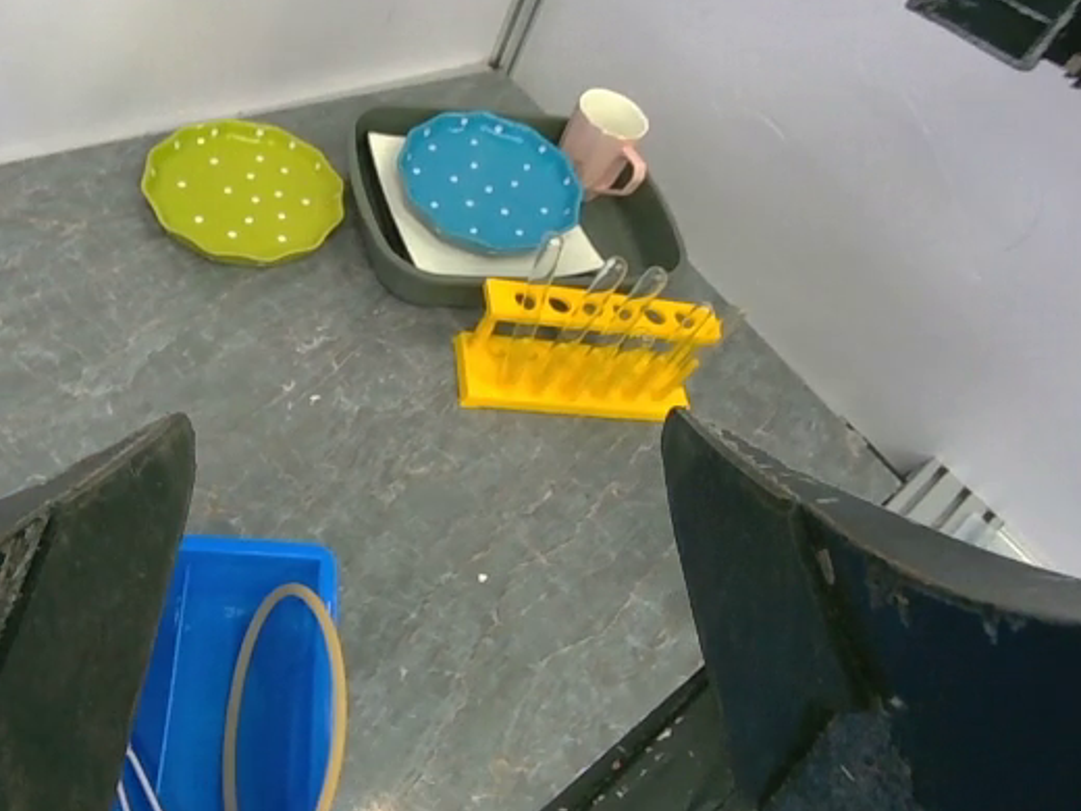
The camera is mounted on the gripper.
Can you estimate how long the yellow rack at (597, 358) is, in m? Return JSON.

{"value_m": 0.231}

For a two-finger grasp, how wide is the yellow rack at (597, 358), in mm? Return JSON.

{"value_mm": 115}

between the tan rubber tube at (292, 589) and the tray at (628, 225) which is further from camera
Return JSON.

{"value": "tray"}

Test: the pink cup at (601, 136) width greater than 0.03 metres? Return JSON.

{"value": true}

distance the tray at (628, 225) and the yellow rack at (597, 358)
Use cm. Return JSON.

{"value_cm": 25.8}

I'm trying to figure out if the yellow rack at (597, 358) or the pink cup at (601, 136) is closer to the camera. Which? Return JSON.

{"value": "yellow rack"}

